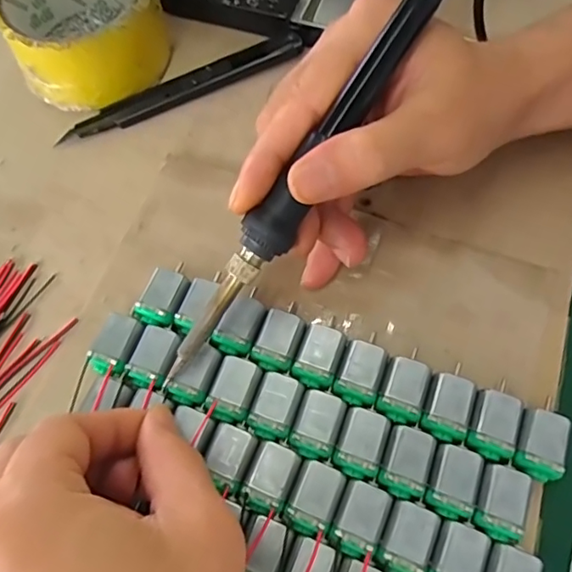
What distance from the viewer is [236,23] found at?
0.33 m

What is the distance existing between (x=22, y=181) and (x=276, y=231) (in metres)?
0.17

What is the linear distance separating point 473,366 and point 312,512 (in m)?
0.10

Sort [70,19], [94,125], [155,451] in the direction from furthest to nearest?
[70,19], [94,125], [155,451]

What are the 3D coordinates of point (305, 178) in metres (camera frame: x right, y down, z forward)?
(0.007, -0.039, 0.197)

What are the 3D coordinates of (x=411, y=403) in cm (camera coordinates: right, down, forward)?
(5.2, 4.9, 22.7)

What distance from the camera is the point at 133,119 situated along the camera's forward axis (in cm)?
30.8

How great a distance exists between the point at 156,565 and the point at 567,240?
0.23 metres

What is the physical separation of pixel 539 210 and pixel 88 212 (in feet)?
0.76

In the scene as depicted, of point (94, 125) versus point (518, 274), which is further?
point (94, 125)

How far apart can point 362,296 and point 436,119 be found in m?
0.09

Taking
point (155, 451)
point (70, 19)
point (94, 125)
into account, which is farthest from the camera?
point (70, 19)

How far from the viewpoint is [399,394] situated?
0.23m

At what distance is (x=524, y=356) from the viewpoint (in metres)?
0.25

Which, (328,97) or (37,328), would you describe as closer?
(328,97)

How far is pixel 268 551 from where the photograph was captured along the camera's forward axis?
20.9 centimetres

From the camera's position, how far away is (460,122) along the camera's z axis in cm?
20.9

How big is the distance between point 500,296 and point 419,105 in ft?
0.35

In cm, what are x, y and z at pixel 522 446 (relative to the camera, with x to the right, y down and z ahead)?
(9.6, 6.5, 22.2)

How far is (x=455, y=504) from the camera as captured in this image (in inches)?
8.30

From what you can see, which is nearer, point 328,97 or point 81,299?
point 328,97

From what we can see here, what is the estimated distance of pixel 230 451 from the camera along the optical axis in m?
0.22

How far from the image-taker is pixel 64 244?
0.28 m
